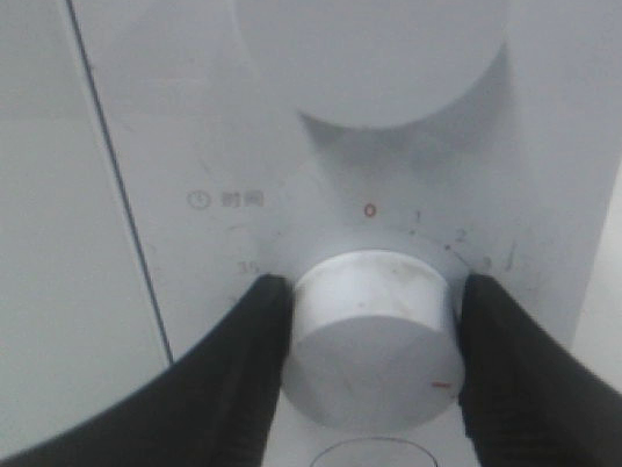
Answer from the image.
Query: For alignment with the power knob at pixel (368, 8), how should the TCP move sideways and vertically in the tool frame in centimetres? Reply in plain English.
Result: Move the gripper 0.1 cm left and 6.4 cm up.
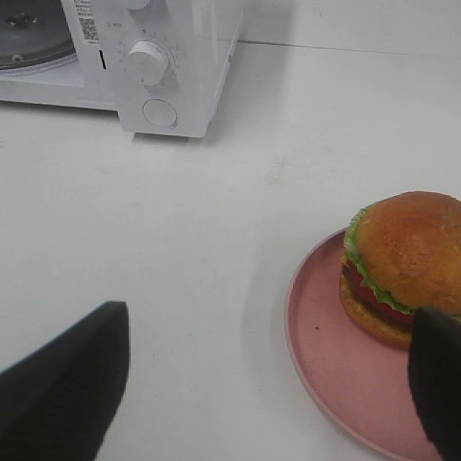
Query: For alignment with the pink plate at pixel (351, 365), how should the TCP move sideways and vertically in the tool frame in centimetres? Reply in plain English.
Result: Move the gripper 6.2 cm right and 16.4 cm down.
